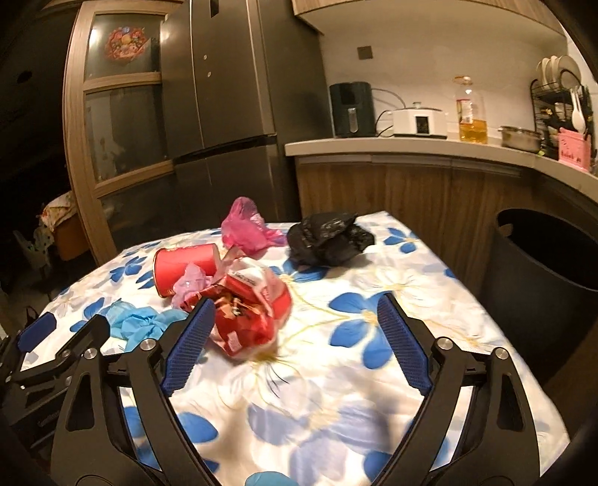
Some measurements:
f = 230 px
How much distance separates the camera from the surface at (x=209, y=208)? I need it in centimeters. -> The surface at (x=209, y=208) sits 110.0 cm from the camera.
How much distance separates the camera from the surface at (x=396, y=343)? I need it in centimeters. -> The surface at (x=396, y=343) sits 8.8 cm from the camera.
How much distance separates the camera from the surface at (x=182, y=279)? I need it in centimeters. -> The surface at (x=182, y=279) sits 21.1 cm from the camera.
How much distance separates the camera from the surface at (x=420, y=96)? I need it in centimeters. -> The surface at (x=420, y=96) sits 94.1 cm from the camera.
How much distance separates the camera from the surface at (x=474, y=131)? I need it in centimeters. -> The surface at (x=474, y=131) sits 72.1 cm from the camera.
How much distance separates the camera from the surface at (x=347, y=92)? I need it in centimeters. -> The surface at (x=347, y=92) sits 94.6 cm from the camera.
